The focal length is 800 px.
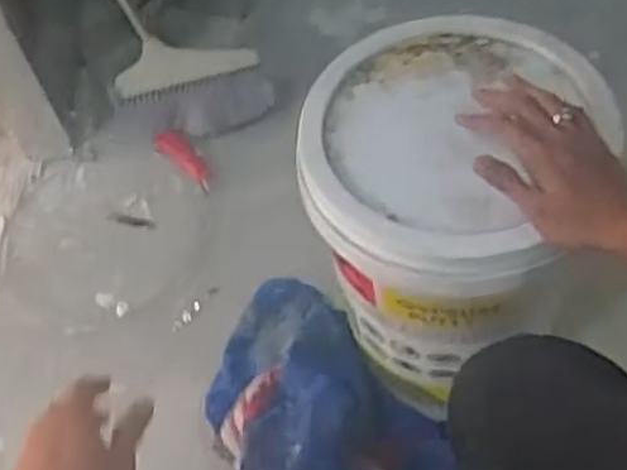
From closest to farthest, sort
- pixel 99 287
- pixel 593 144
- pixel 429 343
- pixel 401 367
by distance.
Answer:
pixel 593 144
pixel 429 343
pixel 401 367
pixel 99 287

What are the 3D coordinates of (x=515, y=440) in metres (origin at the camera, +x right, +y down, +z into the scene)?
(0.166, 0.169, 0.662)

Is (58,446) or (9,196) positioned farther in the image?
(9,196)

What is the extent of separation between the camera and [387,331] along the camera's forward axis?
83.8 cm

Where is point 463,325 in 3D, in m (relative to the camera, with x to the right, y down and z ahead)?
(0.143, 0.086, 0.764)

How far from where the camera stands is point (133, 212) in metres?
1.192

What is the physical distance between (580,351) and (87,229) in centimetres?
71.2

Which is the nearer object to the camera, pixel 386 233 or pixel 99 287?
pixel 386 233

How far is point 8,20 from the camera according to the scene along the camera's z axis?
1.077m

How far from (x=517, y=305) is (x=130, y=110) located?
25.58 inches

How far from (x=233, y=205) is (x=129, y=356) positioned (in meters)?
0.243

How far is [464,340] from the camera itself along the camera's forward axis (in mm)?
811

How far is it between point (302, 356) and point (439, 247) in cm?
30.5

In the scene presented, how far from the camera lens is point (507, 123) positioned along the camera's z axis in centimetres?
64.9

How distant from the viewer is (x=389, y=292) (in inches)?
29.56

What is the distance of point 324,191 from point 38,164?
0.687 m

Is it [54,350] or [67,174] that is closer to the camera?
[54,350]

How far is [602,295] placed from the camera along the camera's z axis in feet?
3.071

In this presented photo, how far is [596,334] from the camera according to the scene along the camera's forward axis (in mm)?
955

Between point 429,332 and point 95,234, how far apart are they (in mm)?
544

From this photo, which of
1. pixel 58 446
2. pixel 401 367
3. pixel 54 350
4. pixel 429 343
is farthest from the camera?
pixel 54 350

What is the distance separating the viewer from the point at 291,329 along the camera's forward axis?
1.017 meters

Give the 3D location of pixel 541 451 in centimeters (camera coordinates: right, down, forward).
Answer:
(18.5, 17.6, 65.2)
